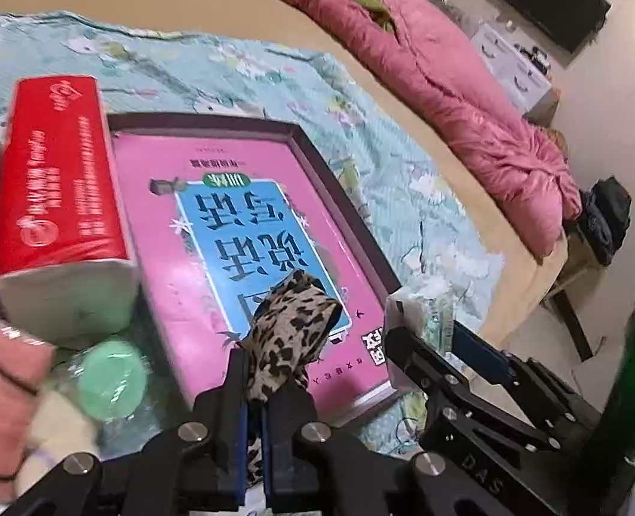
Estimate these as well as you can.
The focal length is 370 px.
**At what distance from the camera does the surface at (554, 192) appear (m)?**
Its depth is about 0.71m.

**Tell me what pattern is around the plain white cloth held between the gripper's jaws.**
The cloth at the gripper's jaws isn't plain white; it has a tan and black leopard print.

**how far away is the leopard-print cloth at (290, 332) from the camera in this shot
Answer in m.**
About 0.11m from the camera.

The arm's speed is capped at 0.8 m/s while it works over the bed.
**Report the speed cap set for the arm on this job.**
The arm's speed is capped at 0.8 m/s.

**How far does the surface at (509, 316) lie from the point of view of this shot (m)?**
Roughly 0.54m from the viewpoint.

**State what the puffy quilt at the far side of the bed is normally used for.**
It is normally used to keep a person warm in bed.

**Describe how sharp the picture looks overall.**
The picture is a little soft, with fine details such as small print hard to make out.

**The dark tray at (324, 173) vs the red tissue brick at (57, 194), which is nearer the lens?**
The nearer one is the red tissue brick.

